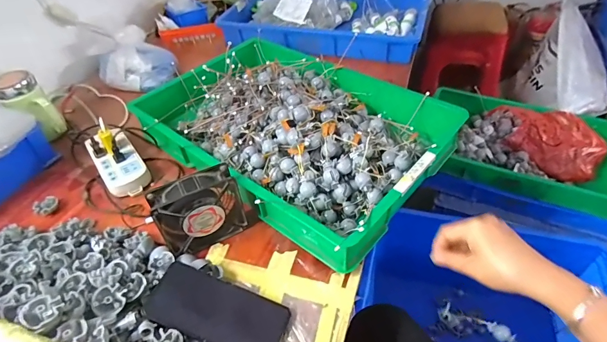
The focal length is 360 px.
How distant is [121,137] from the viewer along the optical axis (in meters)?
0.758

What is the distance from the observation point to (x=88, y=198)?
0.673 meters

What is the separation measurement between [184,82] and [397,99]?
0.477m

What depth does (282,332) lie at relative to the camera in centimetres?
45.5

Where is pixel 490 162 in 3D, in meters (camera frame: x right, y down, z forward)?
(0.572, -0.026, 1.096)

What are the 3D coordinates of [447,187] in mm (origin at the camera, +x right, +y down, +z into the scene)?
(459, 52, 1142)

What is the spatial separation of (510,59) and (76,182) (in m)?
2.435

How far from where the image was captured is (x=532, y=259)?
1.222 ft

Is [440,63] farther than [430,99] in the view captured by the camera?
Yes

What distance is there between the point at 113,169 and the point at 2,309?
12.63 inches

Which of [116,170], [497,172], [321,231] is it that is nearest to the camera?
[321,231]

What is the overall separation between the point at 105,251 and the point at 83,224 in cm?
11.7

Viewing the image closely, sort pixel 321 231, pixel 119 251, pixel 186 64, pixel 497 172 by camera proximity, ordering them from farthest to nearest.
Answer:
1. pixel 186 64
2. pixel 497 172
3. pixel 119 251
4. pixel 321 231

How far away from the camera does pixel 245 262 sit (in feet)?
1.774

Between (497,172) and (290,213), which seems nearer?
(290,213)

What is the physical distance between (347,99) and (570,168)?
75.0 centimetres

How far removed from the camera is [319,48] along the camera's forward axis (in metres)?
1.021

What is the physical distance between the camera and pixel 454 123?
66.6 centimetres

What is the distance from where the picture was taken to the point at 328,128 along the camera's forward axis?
611 millimetres

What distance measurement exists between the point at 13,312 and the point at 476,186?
3.614ft

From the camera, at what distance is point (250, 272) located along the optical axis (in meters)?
0.528

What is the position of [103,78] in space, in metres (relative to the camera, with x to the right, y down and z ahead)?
(-0.557, -0.259, 1.002)
